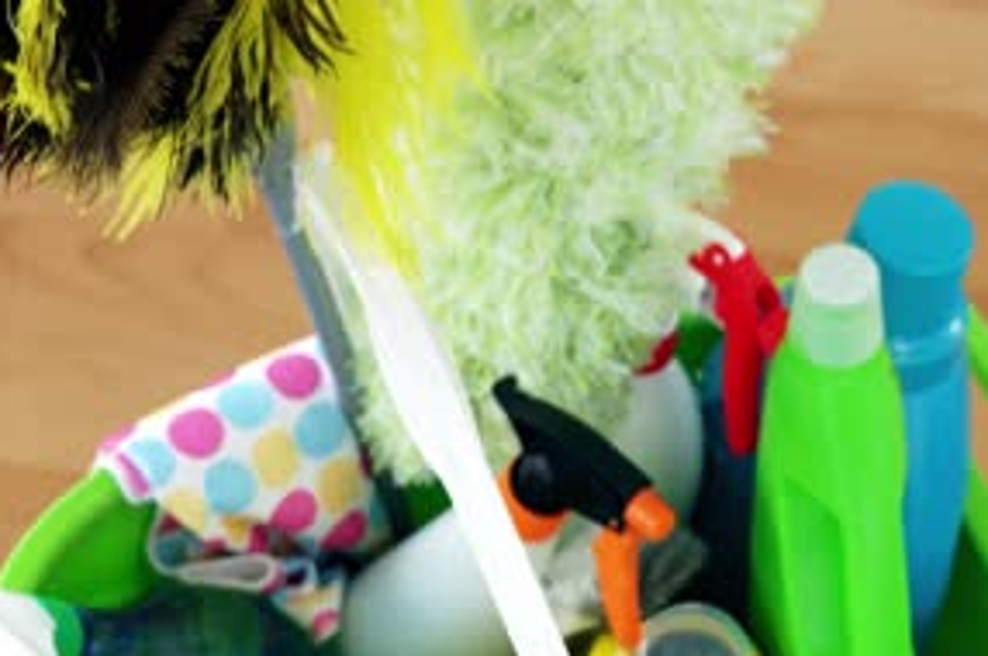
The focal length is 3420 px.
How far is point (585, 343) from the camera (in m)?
1.487
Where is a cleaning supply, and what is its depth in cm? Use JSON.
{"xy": [834, 543], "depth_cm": 148.3}
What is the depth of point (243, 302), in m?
2.011
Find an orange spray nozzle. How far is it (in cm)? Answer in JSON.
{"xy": [585, 492], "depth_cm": 146.7}
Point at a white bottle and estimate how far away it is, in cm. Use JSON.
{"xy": [454, 588], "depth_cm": 158.2}
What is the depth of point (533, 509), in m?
1.494
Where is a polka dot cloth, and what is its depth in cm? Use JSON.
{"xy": [257, 464], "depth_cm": 161.8}
